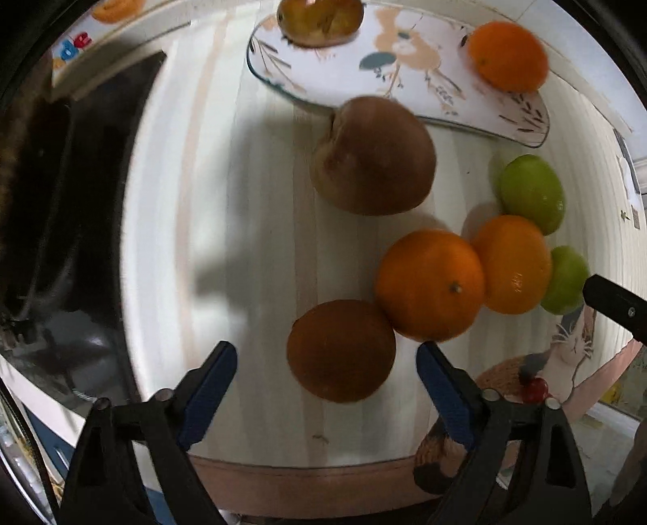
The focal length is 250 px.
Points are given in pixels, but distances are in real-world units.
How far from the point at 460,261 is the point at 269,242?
10.8 cm

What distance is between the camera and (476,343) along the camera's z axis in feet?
0.505

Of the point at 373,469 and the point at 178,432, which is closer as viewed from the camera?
the point at 178,432

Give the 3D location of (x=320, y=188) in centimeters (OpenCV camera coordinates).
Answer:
(-0.2, -4.3, 11.7)

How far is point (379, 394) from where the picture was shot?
0.499 ft

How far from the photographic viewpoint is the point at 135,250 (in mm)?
145

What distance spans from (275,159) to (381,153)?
0.083m

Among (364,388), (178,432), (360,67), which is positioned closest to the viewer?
(178,432)

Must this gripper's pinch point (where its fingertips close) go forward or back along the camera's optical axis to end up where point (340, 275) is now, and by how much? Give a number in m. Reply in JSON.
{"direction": "forward", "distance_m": 0.020}

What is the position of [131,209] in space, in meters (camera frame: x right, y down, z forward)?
(-0.151, -0.051, 0.144)

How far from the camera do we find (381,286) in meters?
0.123

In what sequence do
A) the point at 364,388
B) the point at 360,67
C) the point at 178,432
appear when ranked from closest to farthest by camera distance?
the point at 178,432 < the point at 364,388 < the point at 360,67

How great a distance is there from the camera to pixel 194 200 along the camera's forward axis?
0.146 metres

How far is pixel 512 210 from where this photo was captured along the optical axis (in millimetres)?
135

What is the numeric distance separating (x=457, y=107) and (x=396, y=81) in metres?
0.054

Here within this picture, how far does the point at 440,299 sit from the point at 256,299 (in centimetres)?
10.5

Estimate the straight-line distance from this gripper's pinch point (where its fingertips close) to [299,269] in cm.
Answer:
4.5

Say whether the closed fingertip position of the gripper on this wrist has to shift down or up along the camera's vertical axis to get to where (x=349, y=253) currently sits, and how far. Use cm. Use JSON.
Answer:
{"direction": "up", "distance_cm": 4.8}

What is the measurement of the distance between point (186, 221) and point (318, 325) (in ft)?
0.375

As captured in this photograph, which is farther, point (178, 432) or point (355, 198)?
point (355, 198)

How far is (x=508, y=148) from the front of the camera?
0.504 ft

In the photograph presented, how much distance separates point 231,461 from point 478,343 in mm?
218

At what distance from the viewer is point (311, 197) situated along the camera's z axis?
0.149 meters

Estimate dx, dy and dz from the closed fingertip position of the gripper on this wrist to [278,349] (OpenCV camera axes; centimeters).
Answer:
(-2.9, 1.3, 1.9)

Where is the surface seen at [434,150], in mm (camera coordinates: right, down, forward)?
(55, -63, 105)

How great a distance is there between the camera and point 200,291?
5.80 inches
